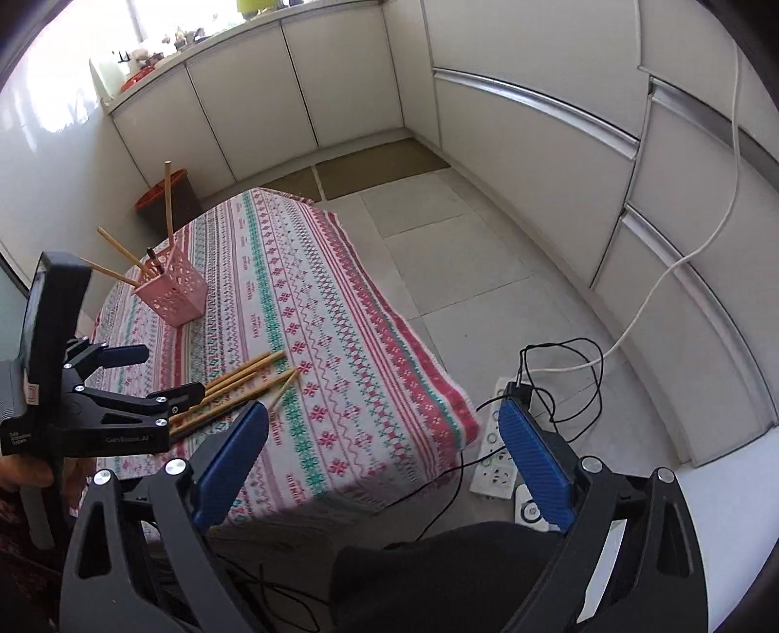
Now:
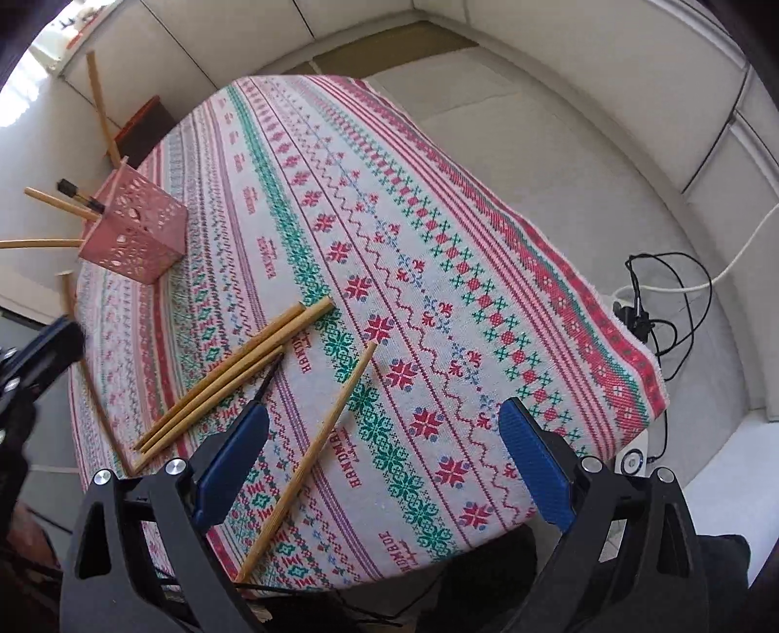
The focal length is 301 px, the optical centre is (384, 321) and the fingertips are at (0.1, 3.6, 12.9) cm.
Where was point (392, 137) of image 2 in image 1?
[334, 265]
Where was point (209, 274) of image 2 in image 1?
[219, 329]
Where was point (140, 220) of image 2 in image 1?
[179, 284]
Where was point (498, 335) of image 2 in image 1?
[360, 373]
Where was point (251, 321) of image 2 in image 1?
[241, 359]
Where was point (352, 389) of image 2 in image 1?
[285, 393]
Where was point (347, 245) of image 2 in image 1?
[297, 325]
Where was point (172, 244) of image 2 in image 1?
[197, 306]
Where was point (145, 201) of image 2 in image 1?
[183, 273]
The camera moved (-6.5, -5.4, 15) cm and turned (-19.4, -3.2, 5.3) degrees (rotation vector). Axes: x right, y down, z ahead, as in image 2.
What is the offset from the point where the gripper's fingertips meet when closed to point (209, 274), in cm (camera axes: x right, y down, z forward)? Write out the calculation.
Match in image 1: (219, 329)
Lens distortion: too large to triangulate
Estimated depth ≈ 21.5 cm
Right of the camera ≈ -14.5 cm
Down from the camera ≈ -3.9 cm
From the fingertips = (right, down, depth) - fingertips = (-14.5, -3.9, 21.5) - (0.1, 3.6, 12.9) = (-14.6, -7.5, 8.6) cm
Would closing now pinch that exact spot? no
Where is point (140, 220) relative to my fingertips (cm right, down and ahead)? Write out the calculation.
Match in image 1: (179, 284)
Lens distortion: too large to triangulate
Estimated depth ≈ 18.2 cm
Right of the camera ≈ -20.9 cm
Down from the camera ≈ -8.6 cm
From the fingertips = (right, down, depth) - fingertips = (-20.9, -8.6, 18.2) - (0.1, 3.6, 12.9) = (-21.0, -12.2, 5.3) cm
Would closing now pinch that exact spot? no
